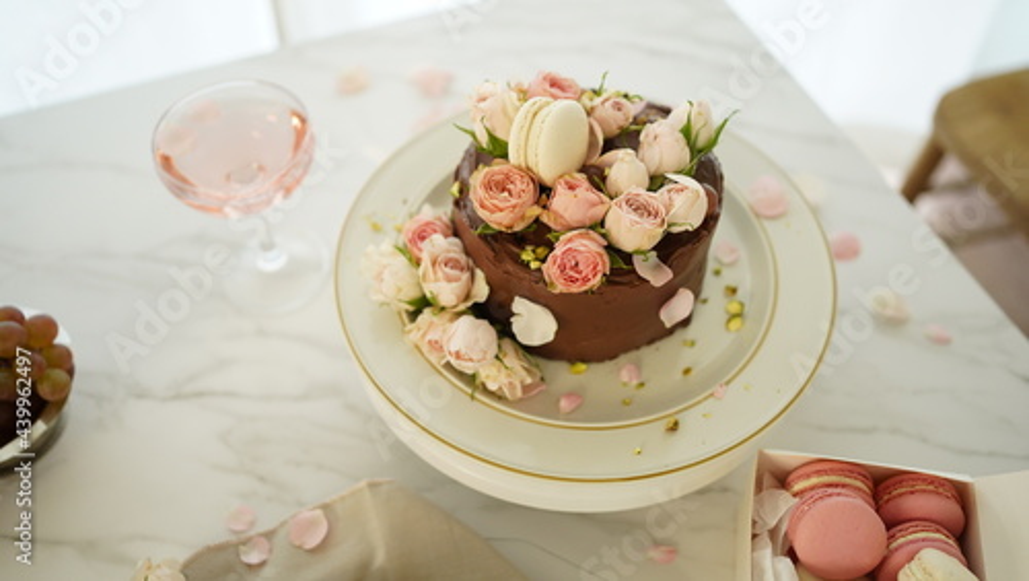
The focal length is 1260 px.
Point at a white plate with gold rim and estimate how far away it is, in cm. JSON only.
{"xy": [612, 408], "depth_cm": 68.6}
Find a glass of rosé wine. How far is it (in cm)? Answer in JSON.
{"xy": [245, 182], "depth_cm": 78.0}
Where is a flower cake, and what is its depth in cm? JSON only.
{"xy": [556, 233], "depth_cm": 63.4}
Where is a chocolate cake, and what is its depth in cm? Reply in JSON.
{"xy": [620, 287], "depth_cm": 64.6}
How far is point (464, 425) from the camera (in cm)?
66.4
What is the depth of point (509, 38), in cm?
98.5
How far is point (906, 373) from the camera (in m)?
0.778
